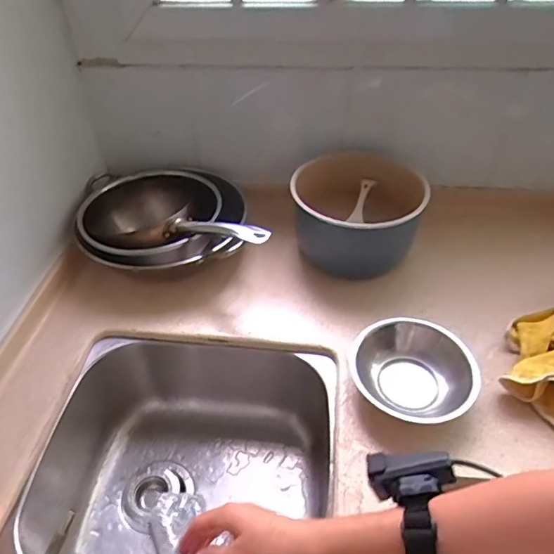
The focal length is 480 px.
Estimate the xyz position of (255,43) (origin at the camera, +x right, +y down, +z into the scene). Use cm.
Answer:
(-4.0, -43.7, 90.3)

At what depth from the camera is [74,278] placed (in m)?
0.857

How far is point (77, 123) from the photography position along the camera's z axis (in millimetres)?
962

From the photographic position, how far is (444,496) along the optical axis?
385mm

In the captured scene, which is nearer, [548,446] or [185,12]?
[548,446]

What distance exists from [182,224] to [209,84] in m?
0.422

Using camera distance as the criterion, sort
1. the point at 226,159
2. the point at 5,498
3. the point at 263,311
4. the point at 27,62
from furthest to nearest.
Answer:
1. the point at 226,159
2. the point at 27,62
3. the point at 263,311
4. the point at 5,498

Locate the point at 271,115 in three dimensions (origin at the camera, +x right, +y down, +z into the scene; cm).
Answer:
(-1.4, -37.5, 112.1)

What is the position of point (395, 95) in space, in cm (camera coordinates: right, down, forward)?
(24.3, -37.2, 98.9)

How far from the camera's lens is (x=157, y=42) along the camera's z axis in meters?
0.874

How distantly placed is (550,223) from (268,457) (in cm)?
77.3

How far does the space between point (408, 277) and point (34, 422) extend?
905mm

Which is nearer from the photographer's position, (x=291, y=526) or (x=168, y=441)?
(x=291, y=526)

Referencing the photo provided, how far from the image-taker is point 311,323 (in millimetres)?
772

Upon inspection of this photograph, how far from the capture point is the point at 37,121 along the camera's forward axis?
93.8 cm

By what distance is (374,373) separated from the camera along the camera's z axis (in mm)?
643

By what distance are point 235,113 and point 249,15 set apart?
329 mm

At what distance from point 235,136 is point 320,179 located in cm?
38.5

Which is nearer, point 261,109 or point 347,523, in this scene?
point 347,523

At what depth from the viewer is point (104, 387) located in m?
0.774

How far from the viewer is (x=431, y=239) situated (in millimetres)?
1122

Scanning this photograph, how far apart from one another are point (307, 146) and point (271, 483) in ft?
2.688

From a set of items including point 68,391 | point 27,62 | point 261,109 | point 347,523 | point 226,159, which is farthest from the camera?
point 226,159
